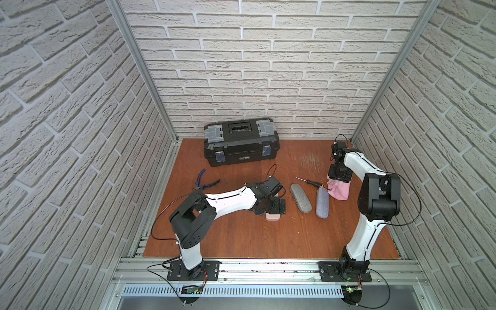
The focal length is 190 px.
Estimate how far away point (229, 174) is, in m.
1.058
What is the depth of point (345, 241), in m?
0.839
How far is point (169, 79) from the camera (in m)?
0.962
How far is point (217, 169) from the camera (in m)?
1.074
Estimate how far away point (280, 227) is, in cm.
87.4
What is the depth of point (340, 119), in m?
1.159
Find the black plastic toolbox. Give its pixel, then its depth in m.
(239, 141), 0.974 m
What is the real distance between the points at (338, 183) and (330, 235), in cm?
25.3
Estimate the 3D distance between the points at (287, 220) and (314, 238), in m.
0.138
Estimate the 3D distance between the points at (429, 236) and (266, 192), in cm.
65.6
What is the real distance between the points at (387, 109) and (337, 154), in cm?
45.9
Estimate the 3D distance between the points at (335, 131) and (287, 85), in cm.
47.9
